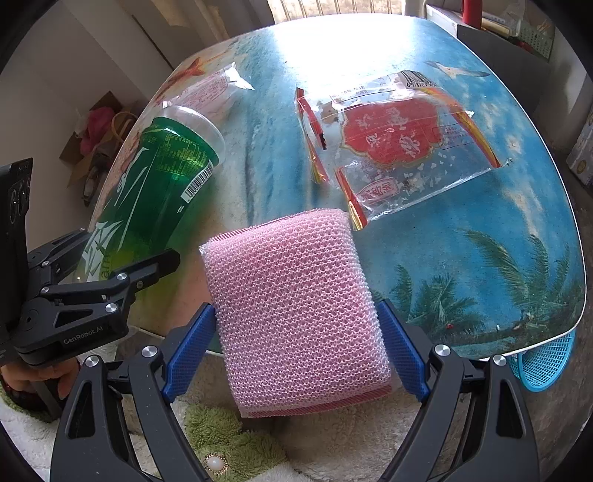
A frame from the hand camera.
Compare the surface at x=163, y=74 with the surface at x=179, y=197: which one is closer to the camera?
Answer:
The surface at x=179, y=197
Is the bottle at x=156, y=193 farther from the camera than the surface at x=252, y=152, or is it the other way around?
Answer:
The surface at x=252, y=152
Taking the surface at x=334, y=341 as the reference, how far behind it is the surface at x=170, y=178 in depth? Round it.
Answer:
0.03 m
